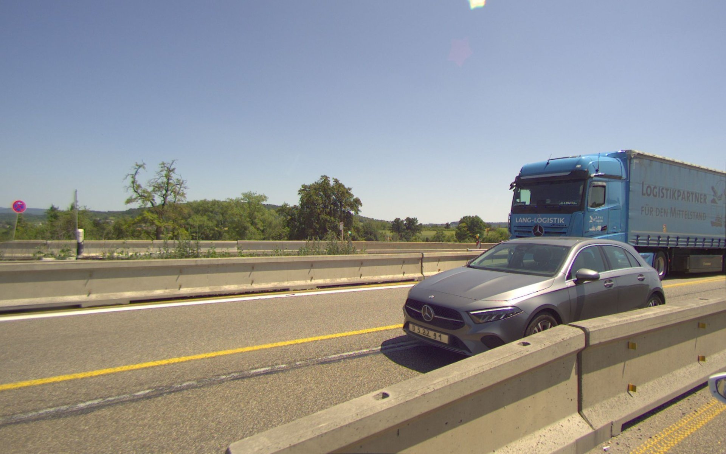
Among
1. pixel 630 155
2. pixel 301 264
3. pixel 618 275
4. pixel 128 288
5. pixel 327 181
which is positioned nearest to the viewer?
pixel 618 275

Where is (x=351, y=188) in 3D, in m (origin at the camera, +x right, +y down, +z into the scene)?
(-2.39, -6.42, 61.02)

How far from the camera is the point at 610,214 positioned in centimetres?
1103

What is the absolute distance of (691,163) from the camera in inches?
538

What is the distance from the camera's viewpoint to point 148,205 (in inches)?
1604

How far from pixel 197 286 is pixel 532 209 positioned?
9.66 metres

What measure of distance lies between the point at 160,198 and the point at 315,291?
39.4 m

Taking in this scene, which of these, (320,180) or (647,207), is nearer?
(647,207)

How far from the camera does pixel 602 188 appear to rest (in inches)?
429

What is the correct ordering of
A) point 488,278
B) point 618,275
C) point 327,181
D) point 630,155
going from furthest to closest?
point 327,181 → point 630,155 → point 618,275 → point 488,278

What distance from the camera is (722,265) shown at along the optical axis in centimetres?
1543

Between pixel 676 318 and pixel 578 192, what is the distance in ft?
29.7

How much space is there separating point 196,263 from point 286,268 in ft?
6.69

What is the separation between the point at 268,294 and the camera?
820cm

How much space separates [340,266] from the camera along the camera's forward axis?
9.89 m

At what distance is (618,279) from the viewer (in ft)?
16.4

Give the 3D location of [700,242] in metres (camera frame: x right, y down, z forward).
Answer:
(12.85, 0.47, 14.29)

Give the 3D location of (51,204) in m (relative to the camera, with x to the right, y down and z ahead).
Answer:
(-53.65, -4.18, 63.59)

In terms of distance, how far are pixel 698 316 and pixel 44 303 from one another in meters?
9.59

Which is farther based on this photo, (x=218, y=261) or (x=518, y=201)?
(x=518, y=201)

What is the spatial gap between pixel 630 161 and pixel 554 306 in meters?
10.3

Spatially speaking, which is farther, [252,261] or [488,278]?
[252,261]

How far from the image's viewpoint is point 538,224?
11.4 metres
